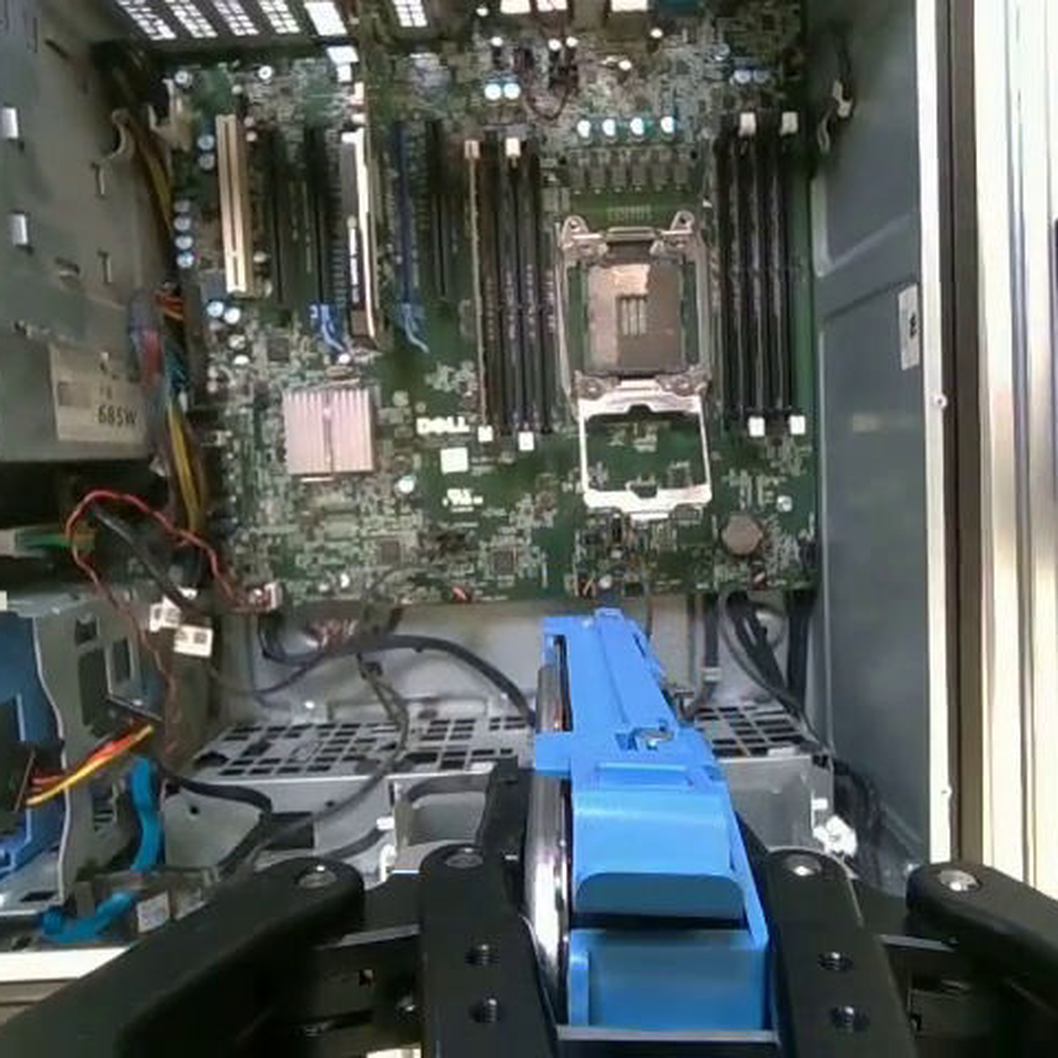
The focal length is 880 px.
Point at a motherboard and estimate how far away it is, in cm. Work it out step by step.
Location: (492, 333)
Edge pixels: (188, 314), (805, 290)
Span in the image = √((805 - 188)² + (314 - 290)²) = 617 px
Physical span ≈ 31.3 cm
Depth = focal length · physical span / span in the image = 880 · 31.3 / 617 = 44.6 cm
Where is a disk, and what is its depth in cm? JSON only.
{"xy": [633, 836], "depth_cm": 9.9}
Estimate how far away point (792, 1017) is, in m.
0.081
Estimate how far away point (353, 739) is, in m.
0.441
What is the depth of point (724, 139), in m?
0.436
